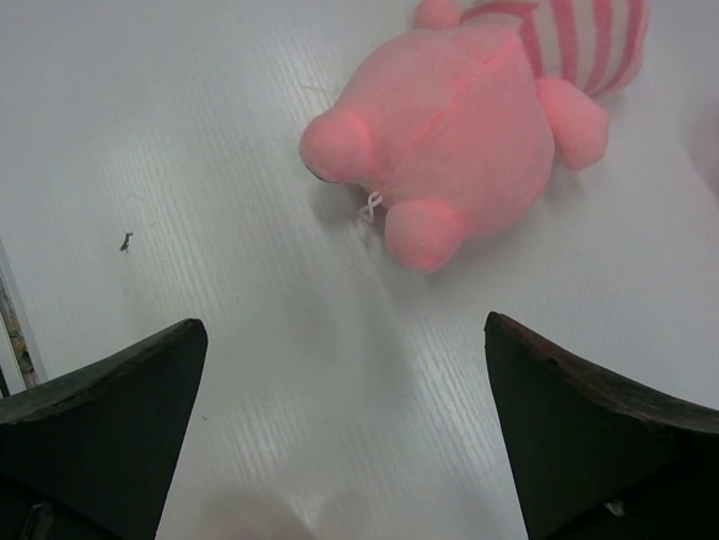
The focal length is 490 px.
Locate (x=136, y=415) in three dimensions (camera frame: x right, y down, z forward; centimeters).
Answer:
(-4.8, 3.1, 10.4)

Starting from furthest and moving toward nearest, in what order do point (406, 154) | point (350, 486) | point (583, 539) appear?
point (350, 486)
point (406, 154)
point (583, 539)

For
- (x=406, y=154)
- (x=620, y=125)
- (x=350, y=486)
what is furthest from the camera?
(x=620, y=125)

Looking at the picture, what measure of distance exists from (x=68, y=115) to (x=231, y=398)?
0.203 metres

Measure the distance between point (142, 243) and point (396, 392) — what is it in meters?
0.176

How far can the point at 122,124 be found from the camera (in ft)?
0.982

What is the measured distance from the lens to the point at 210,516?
0.905 feet

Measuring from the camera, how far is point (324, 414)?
11.07 inches

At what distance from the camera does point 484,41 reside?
23.1 cm

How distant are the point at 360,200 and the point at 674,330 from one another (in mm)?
202

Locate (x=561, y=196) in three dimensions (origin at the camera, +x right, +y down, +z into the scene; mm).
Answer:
(123, -44, 293)

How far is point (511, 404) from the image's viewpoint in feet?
0.405

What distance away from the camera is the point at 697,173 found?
29.4 centimetres

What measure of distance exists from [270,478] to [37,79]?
28.5 centimetres

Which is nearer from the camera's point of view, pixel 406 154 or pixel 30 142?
pixel 406 154

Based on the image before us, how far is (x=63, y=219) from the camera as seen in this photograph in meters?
0.293

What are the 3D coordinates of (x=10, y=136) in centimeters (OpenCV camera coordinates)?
(-21.8, -8.3, 29.9)

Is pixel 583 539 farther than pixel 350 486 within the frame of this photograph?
No

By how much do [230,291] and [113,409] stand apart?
0.645 ft

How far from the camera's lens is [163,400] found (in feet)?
0.387

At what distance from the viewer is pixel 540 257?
0.950 ft

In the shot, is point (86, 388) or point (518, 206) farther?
point (518, 206)

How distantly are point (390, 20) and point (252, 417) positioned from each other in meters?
0.259
